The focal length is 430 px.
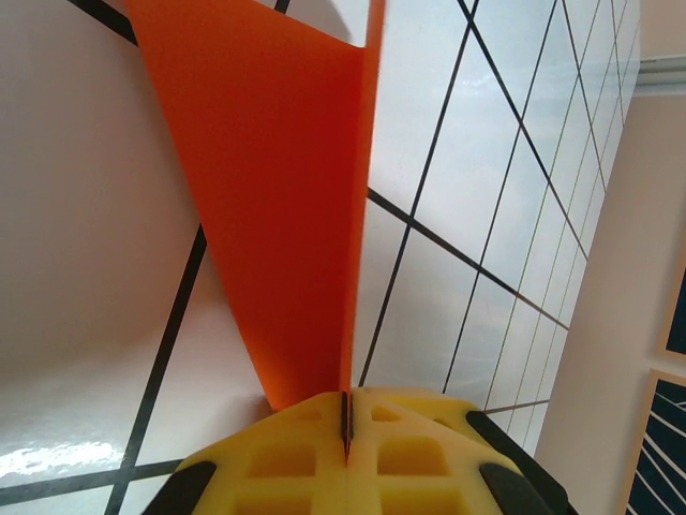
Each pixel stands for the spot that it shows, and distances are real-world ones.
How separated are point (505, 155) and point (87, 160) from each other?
0.796 feet

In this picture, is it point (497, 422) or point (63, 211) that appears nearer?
point (63, 211)

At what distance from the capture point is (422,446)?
0.071 meters

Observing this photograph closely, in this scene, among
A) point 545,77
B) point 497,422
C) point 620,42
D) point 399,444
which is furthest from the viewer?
point 620,42

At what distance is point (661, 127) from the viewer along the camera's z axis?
642 mm

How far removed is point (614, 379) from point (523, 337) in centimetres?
31.3

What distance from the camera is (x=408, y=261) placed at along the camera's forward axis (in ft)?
0.652

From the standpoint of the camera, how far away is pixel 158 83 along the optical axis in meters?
0.095

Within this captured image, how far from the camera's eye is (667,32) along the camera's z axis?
577 millimetres

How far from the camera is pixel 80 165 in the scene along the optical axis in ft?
0.282

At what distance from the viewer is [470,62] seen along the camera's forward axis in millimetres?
207

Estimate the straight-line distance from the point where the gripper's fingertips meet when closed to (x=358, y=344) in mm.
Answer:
87

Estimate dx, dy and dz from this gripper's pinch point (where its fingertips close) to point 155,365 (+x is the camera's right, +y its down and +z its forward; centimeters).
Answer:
(-4.9, -0.7, 1.5)

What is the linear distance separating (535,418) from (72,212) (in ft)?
1.856

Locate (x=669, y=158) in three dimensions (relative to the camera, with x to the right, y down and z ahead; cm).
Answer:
(49.2, -15.2, 62.8)

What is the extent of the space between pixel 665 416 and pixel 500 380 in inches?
14.81

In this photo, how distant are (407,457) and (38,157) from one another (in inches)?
3.46

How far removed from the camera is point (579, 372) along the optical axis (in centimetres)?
61.6

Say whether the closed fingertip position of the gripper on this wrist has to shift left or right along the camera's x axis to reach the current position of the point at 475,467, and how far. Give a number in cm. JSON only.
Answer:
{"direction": "right", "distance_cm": 1.9}

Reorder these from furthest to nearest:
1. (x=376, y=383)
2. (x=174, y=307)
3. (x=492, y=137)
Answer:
(x=492, y=137) > (x=376, y=383) > (x=174, y=307)

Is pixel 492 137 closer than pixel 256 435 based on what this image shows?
No

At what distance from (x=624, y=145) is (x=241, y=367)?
29.18 inches

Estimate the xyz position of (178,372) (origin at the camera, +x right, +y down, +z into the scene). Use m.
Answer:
(-0.044, 0.030, 0.114)

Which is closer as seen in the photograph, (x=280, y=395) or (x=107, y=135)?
(x=107, y=135)

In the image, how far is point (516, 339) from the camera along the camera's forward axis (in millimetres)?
376

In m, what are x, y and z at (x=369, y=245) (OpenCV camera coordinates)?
(0.011, -0.006, 0.171)

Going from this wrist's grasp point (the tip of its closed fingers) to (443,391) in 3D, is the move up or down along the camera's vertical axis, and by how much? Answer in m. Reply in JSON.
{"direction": "down", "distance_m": 0.048}
